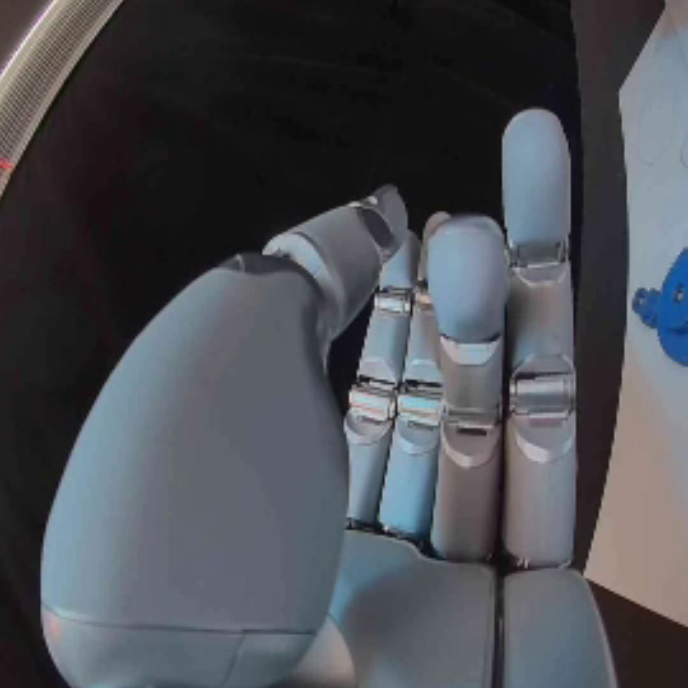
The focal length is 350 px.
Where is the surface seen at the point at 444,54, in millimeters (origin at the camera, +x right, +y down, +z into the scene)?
(229, -498, 641)

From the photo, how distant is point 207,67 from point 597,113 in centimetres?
84.9

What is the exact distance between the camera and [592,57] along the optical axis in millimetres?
399

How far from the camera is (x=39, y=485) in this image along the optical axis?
55.0 centimetres

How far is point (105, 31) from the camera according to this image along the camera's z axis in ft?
3.01

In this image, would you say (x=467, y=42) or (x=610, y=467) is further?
(x=467, y=42)

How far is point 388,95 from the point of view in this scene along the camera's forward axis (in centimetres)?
63.8

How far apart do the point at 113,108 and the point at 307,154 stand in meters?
0.66

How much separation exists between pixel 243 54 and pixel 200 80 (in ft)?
0.40

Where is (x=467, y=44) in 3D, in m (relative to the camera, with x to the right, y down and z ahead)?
(0.287, -0.526, 0.639)

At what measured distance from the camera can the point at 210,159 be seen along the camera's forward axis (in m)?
0.67

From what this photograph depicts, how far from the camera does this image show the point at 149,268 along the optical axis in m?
0.63

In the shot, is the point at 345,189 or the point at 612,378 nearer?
the point at 612,378

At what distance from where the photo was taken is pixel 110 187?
27.54 inches

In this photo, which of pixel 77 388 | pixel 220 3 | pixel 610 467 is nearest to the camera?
pixel 610 467

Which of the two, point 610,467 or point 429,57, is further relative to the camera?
point 429,57

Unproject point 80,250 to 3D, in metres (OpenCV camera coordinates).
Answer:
(-0.627, -0.176, 0.669)

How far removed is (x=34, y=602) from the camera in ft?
1.57

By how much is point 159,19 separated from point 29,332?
89.8 centimetres

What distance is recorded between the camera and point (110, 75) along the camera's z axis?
0.82 meters

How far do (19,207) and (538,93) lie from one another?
1438 mm

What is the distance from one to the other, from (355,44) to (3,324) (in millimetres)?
1078

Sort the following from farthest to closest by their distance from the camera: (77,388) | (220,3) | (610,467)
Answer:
(220,3), (77,388), (610,467)
